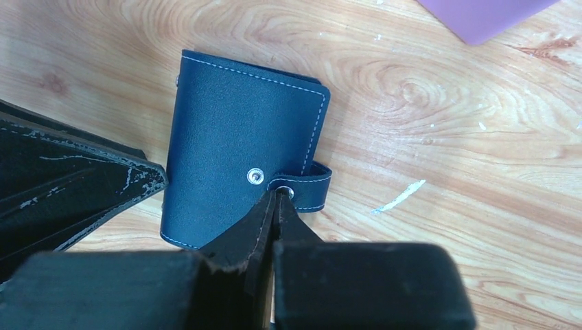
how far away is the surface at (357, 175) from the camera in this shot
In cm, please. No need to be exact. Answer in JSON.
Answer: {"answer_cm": 16}
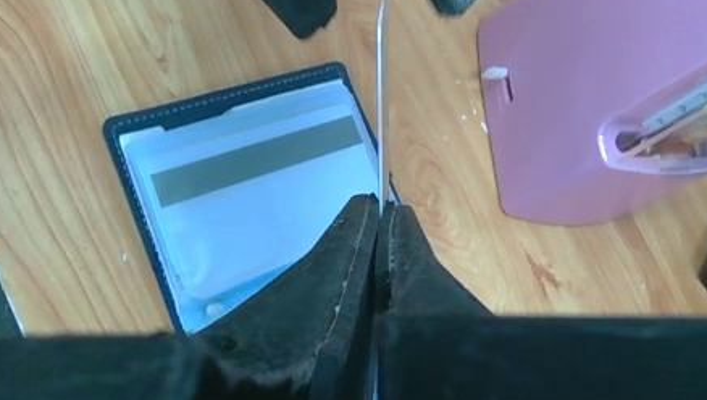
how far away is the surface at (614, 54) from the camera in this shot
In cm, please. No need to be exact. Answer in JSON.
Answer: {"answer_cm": 26}
